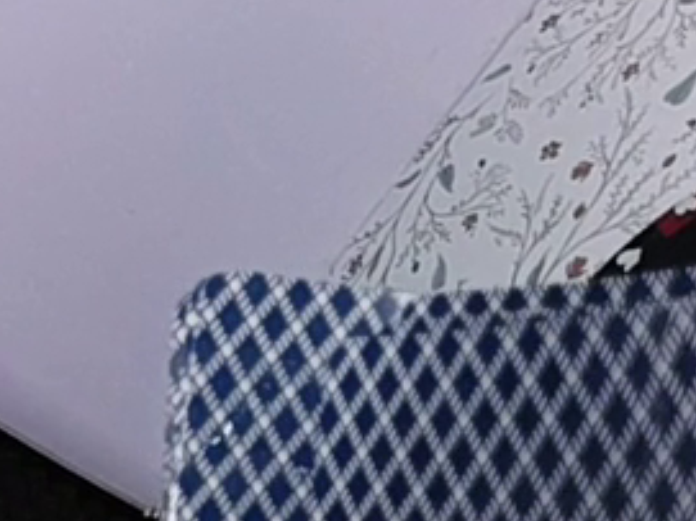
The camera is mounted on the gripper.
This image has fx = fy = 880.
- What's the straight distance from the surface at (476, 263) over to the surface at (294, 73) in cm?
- 19.8 centimetres
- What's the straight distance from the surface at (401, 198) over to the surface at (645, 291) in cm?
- 59.5 centimetres
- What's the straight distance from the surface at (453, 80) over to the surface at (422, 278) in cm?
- 18.4 centimetres
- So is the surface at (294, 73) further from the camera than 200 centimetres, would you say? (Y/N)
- N
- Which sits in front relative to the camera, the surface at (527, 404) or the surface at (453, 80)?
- the surface at (527, 404)
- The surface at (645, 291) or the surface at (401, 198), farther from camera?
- the surface at (401, 198)
